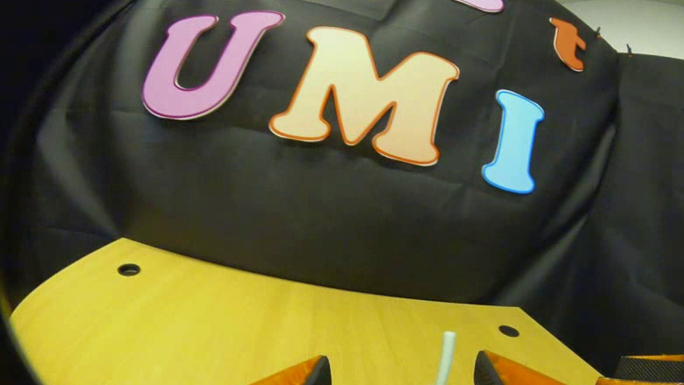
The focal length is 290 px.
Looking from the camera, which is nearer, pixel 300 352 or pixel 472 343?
pixel 300 352

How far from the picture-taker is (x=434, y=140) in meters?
0.57

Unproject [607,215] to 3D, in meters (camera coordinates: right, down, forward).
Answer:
(0.759, 0.034, 0.543)

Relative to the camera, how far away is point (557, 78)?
559mm

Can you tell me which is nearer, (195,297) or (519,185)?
(195,297)

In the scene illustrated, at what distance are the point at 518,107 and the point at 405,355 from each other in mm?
665

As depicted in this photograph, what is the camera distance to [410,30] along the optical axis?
0.54 metres

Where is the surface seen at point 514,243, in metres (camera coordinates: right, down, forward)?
(0.435, 0.136, 0.600)

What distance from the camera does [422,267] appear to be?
1.974 feet

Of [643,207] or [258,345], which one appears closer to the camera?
[258,345]

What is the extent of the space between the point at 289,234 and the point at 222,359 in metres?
0.33

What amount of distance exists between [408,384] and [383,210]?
1.265 ft

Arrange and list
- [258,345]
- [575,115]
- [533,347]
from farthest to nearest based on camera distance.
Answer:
[575,115], [533,347], [258,345]

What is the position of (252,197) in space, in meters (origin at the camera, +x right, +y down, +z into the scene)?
(-0.185, 0.005, 0.559)

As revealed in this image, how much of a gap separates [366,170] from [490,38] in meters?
0.50

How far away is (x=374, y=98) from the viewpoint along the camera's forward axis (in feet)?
1.81

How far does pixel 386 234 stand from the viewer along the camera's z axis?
58.8 centimetres

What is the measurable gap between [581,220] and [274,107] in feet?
2.91

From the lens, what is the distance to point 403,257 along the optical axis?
596mm

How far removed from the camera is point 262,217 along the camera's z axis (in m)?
0.57

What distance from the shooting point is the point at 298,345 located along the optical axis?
36.0 centimetres

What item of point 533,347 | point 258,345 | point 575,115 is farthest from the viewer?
point 575,115

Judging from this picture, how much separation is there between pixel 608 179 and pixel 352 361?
0.89 m
